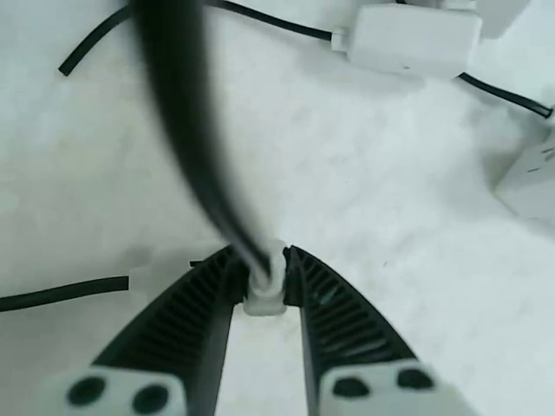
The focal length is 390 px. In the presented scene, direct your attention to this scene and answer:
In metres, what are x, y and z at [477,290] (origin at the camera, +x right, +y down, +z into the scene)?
(0.090, 0.039, 0.174)

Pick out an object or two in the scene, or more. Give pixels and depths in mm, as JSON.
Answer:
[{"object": "small white two-prong plug", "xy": [264, 294], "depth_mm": 125}]

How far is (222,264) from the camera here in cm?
12.5

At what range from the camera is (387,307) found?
16.8 cm

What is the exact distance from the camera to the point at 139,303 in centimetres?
15.7

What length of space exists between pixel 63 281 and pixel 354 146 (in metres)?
0.133

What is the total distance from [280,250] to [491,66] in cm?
14.5

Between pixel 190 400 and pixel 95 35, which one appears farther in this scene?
pixel 95 35

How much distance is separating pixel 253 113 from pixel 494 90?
0.111 meters

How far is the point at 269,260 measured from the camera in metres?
0.126

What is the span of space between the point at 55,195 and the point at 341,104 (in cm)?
12.8

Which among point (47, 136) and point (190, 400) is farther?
point (47, 136)

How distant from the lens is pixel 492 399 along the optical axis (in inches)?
6.57

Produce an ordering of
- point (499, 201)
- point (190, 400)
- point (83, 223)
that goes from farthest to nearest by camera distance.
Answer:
point (499, 201) → point (83, 223) → point (190, 400)

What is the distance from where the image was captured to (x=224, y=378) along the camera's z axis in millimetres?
156

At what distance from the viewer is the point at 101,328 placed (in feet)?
0.505

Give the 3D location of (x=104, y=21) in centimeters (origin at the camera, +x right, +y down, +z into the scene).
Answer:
(-7.4, -8.0, 17.4)

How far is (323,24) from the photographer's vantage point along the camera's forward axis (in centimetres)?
18.5
